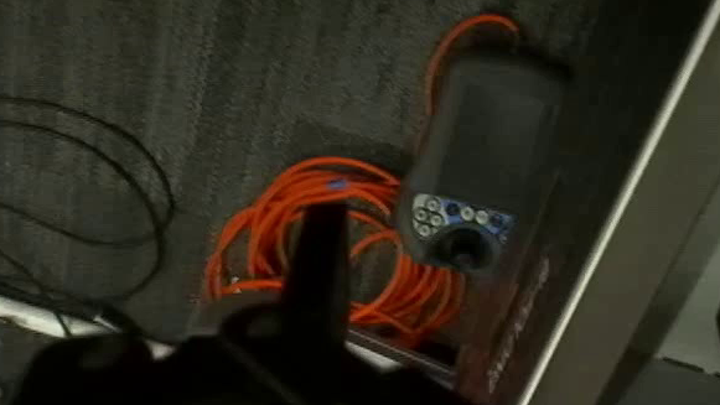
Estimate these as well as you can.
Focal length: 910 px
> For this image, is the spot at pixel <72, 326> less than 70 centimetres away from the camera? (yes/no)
no
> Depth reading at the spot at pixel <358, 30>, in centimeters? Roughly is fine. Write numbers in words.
one hundred four centimetres
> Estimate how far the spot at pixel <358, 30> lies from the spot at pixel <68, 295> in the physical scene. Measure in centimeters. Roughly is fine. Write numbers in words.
sixty-one centimetres
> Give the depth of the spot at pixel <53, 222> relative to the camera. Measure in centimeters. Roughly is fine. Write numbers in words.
one hundred twenty-eight centimetres
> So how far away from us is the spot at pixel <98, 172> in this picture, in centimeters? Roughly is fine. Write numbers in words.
one hundred twenty-two centimetres
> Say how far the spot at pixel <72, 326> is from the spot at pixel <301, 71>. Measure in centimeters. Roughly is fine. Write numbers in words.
fifty-five centimetres
